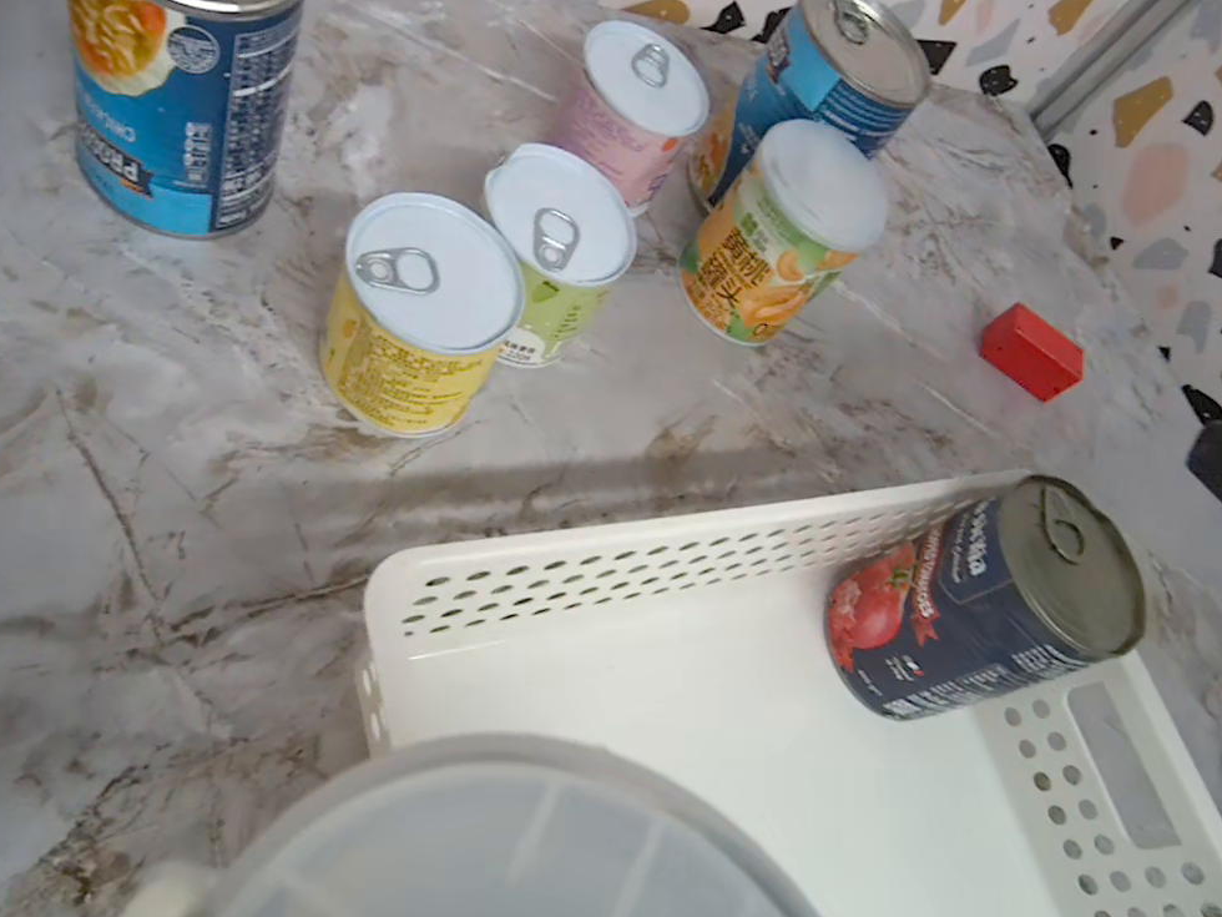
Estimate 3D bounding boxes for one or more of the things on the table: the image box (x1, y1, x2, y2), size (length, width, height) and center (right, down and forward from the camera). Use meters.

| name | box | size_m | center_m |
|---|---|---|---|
| yellow can | [320, 193, 525, 437] | [0.074, 0.071, 0.061] | [-0.084, -0.050, 0.355] |

